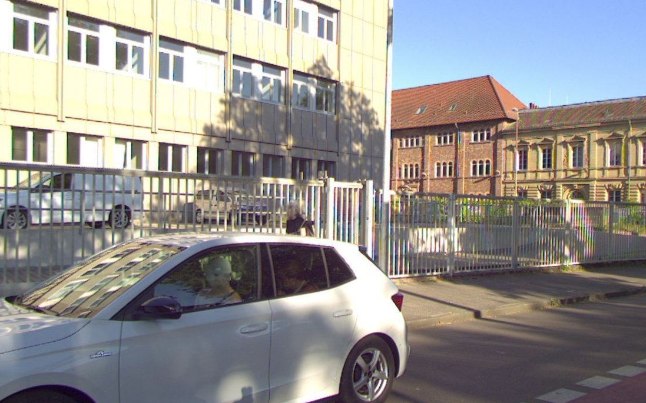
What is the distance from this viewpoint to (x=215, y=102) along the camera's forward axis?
32.4 metres

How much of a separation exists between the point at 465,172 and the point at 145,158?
142 feet

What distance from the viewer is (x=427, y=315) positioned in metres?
8.88

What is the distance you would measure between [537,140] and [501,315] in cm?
5386

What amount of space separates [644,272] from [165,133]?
884 inches

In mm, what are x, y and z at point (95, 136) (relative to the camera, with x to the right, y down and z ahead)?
(-10946, -2969, 27879)

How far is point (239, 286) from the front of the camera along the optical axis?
428 cm

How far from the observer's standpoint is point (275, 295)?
4.88 meters

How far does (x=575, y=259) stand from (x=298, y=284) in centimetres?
1412

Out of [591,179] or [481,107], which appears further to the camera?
[481,107]

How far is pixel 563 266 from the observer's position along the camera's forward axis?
641 inches

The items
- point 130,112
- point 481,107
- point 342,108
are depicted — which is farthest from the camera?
point 481,107

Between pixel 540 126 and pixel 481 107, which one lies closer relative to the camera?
pixel 540 126

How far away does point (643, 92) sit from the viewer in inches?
2245

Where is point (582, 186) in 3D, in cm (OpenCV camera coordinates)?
(2469, -132, 5640)

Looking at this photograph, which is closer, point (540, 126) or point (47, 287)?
point (47, 287)

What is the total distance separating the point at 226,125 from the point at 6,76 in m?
11.5

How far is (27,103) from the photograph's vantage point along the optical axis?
25031 mm

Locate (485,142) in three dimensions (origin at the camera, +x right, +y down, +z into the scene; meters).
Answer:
(17.40, -6.14, 63.36)

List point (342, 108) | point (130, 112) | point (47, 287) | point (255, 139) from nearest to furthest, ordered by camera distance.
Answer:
1. point (47, 287)
2. point (130, 112)
3. point (255, 139)
4. point (342, 108)

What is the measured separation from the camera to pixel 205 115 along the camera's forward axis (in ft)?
105

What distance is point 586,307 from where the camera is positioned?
1038 centimetres

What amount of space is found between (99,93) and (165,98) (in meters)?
3.52
